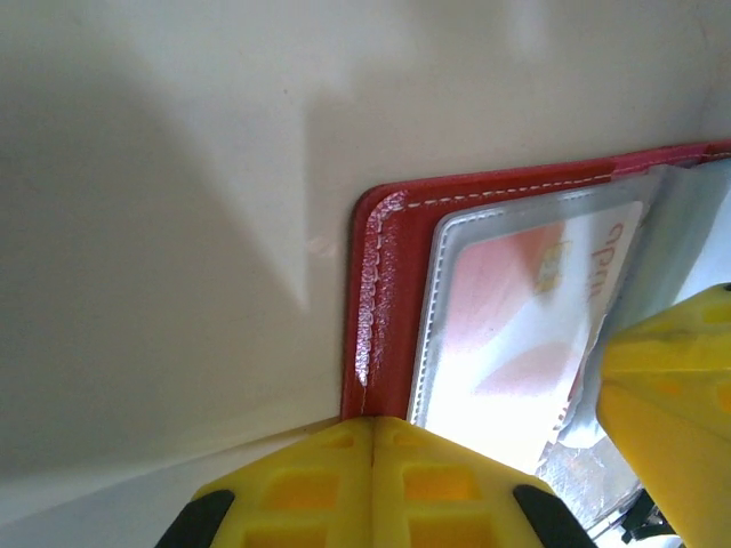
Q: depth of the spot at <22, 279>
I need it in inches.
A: Around 1.9 in
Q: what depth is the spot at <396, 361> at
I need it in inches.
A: Around 3.3 in
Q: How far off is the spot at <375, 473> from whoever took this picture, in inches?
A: Around 2.7 in
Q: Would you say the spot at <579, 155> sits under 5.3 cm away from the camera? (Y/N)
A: N
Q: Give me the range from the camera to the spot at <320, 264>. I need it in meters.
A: Around 0.068 m
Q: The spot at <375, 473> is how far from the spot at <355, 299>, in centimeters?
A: Around 2.7 cm
